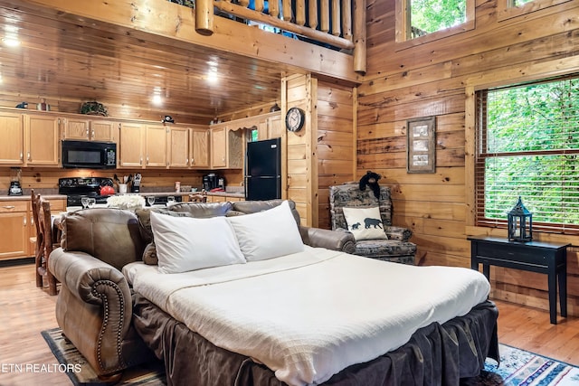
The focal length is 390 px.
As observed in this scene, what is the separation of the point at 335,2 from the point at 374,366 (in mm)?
4182

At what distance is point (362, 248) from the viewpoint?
3744mm

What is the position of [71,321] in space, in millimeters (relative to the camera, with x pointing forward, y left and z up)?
(2486, 1374, -811)

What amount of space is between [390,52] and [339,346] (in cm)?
408

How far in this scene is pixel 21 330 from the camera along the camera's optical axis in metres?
3.04

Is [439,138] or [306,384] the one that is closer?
[306,384]

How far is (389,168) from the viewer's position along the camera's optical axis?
474 cm

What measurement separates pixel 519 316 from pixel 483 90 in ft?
7.01

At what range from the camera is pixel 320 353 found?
1.39m

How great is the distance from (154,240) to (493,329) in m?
2.20

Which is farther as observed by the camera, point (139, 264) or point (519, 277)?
point (519, 277)

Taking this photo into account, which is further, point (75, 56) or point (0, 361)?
point (75, 56)

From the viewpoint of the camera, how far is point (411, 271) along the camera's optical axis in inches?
96.6

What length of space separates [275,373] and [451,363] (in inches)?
39.5

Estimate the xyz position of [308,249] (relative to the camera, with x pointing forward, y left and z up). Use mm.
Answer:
(3158, -156, -457)

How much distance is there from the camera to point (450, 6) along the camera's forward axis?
13.9ft

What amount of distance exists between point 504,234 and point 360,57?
8.52 ft

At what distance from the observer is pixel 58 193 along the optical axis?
6.31 meters

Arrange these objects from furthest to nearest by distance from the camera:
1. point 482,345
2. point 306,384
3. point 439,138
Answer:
point 439,138 > point 482,345 > point 306,384

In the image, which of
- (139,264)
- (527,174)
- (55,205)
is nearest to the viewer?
(139,264)

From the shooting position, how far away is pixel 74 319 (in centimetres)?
245

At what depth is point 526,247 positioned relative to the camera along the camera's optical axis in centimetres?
325

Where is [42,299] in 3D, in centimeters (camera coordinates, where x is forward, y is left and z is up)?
(385, 241, -104)
